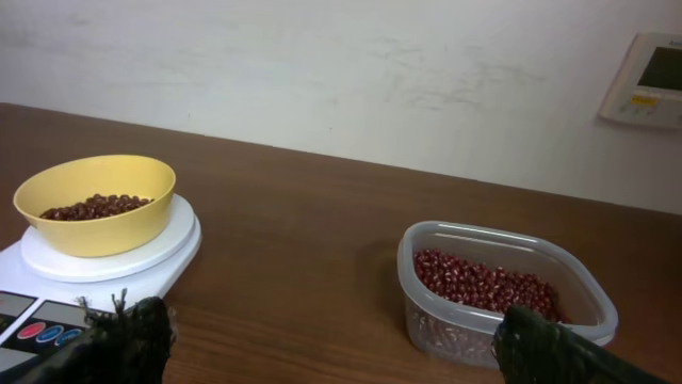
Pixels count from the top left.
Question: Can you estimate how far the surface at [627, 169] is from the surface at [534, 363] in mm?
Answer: 663

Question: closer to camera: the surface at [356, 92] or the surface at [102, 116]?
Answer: surface at [356, 92]

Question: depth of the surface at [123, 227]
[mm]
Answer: 276

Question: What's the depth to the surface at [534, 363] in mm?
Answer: 80

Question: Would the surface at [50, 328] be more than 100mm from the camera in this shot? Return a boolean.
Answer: true

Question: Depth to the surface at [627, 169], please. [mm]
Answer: 572

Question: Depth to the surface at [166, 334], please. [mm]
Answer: 94

